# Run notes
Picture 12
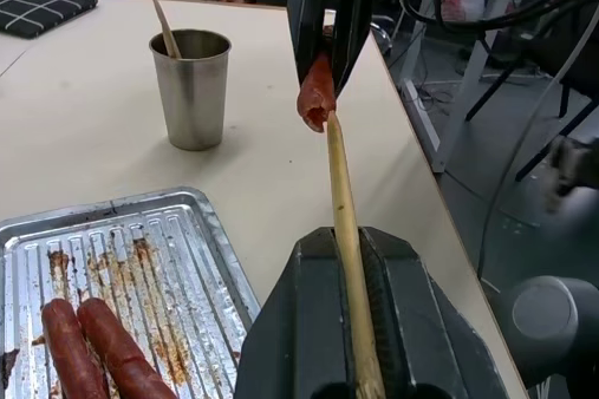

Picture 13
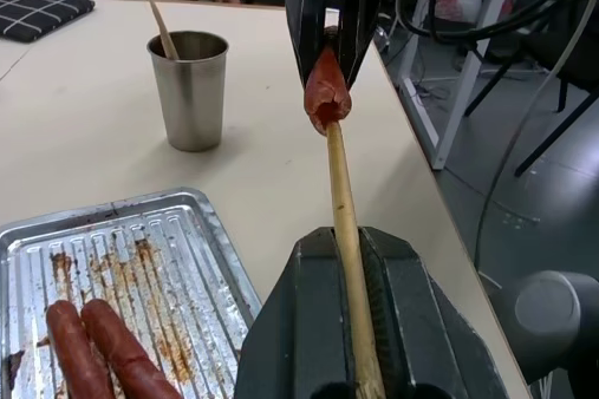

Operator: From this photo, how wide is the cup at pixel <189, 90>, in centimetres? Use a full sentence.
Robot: A grasp on the cup at pixel <189, 90> requires a jaw opening of about 5.2 centimeters.
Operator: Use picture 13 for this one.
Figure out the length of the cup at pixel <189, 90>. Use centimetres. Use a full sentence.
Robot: Taking its longest dimension, the cup at pixel <189, 90> measures about 10.0 centimeters.
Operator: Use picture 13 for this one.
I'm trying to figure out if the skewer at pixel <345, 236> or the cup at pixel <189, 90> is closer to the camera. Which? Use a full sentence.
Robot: Comparing the skewer at pixel <345, 236> and the cup at pixel <189, 90>, the smaller distance from the camera belongs to the skewer.
